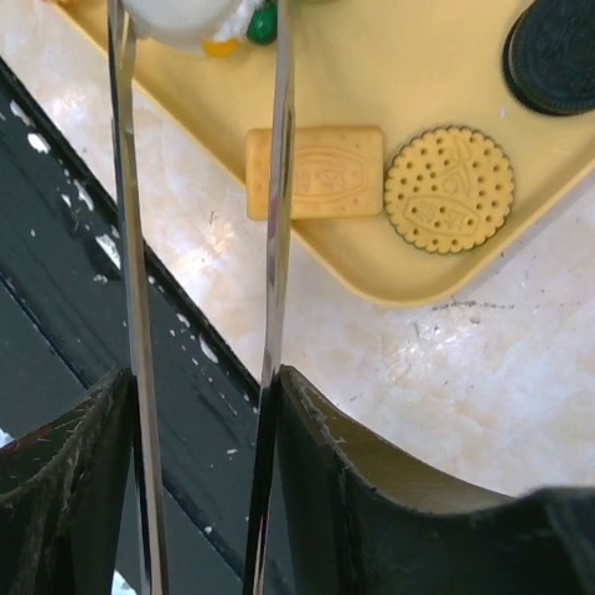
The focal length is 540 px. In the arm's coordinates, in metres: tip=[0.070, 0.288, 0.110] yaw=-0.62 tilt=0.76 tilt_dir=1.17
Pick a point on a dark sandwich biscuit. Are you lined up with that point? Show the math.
Dark sandwich biscuit: pixel (579, 55)
Spot straight below the gripper: (252, 318)
Error right in the picture ≈ 0.119 m
Error up in the picture ≈ 0.103 m
Picture right, in the arm's axes = (cos(yaw), sin(yaw)) = (cos(-0.62), sin(-0.62)) = (0.814, -0.581)
Picture up, in the arm's axes = (-sin(yaw), cos(yaw)) = (0.581, 0.814)
Move = error right × picture right + error up × picture up = 0.119 × (0.814, -0.581) + 0.103 × (0.581, 0.814) = (0.157, 0.015) m
Goal = tip + move = (0.070, 0.288) + (0.157, 0.015) = (0.227, 0.303) m
Distance to move = √(0.157² + 0.015²) = 0.158 m
Lined up (within 0.02 m)? 0.158 ≥ 0.02, so no
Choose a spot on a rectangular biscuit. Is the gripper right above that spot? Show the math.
Rectangular biscuit: pixel (332, 171)
Spot straight below the gripper: (252, 318)
Error right in the picture ≈ 0.034 m
Error up in the picture ≈ 0.064 m
Picture right, in the arm's axes = (cos(yaw), sin(yaw)) = (cos(-0.62), sin(-0.62)) = (0.814, -0.581)
Picture up, in the arm's axes = (-sin(yaw), cos(yaw)) = (0.581, 0.814)
Move = error right × picture right + error up × picture up = 0.034 × (0.814, -0.581) + 0.064 × (0.581, 0.814) = (0.065, 0.032) m
Goal = tip + move = (0.070, 0.288) + (0.065, 0.032) = (0.135, 0.320) m
Distance to move = √(0.065² + 0.032²) = 0.072 m
Lined up (within 0.02 m)? 0.072 ≥ 0.02, so no
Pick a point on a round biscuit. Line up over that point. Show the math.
Round biscuit: pixel (448, 189)
Spot straight below the gripper: (252, 318)
Error right in the picture ≈ 0.078 m
Error up in the picture ≈ 0.057 m
Picture right, in the arm's axes = (cos(yaw), sin(yaw)) = (cos(-0.62), sin(-0.62)) = (0.814, -0.581)
Picture up, in the arm's axes = (-sin(yaw), cos(yaw)) = (0.581, 0.814)
Move = error right × picture right + error up × picture up = 0.078 × (0.814, -0.581) + 0.057 × (0.581, 0.814) = (0.097, 0.001) m
Goal = tip + move = (0.070, 0.288) + (0.097, 0.001) = (0.167, 0.289) m
Distance to move = √(0.097² + 0.001²) = 0.097 m
Lined up to begin with (within 0.02 m)? 0.097 ≥ 0.02, so no
